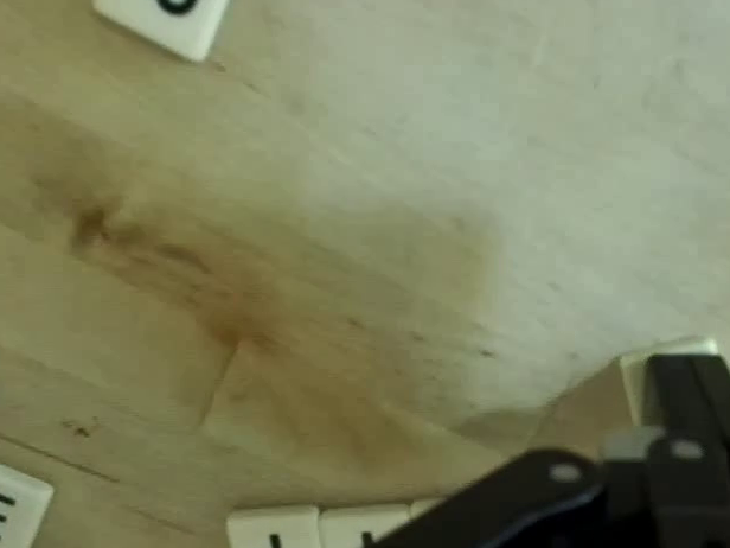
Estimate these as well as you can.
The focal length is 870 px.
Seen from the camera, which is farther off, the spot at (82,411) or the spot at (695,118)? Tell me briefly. The spot at (82,411), I'd say.
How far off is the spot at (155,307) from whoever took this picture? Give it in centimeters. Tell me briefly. Roughly 17.4 cm.
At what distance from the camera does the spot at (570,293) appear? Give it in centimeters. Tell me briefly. Around 16.2 cm.
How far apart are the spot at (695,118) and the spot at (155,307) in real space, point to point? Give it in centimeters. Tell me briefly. Somewhere around 10.6 cm.
